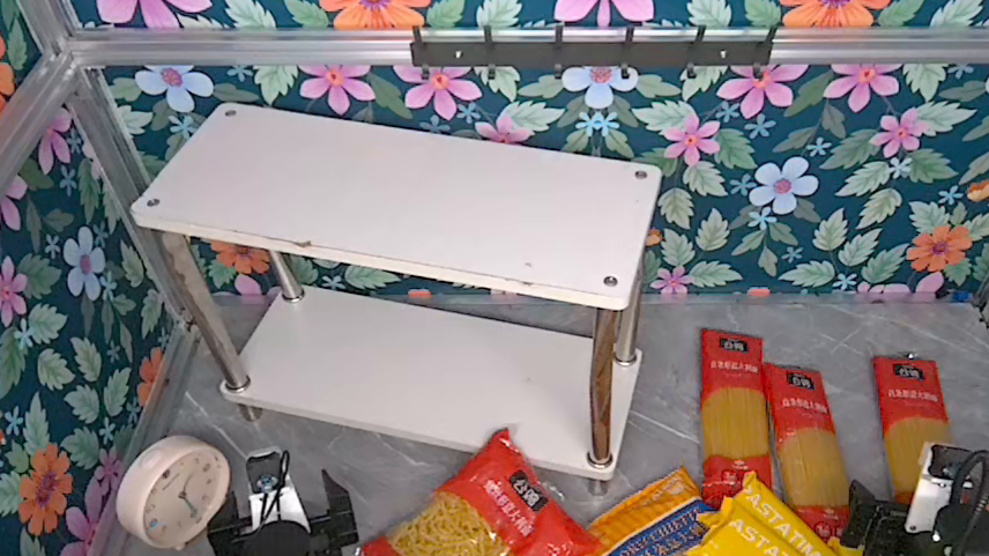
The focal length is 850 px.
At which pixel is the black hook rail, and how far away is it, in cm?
(490, 51), 93.9 cm
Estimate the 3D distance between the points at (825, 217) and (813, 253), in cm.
6.6
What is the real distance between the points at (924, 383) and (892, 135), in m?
0.32
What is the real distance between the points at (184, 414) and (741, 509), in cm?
72.4
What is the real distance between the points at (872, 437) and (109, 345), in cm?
99.4
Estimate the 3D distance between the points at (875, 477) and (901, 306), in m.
0.33
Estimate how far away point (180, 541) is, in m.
0.97
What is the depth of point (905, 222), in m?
1.16
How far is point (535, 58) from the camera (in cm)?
94.0
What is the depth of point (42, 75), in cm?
92.1
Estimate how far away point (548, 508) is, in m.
0.95
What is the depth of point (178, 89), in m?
1.01
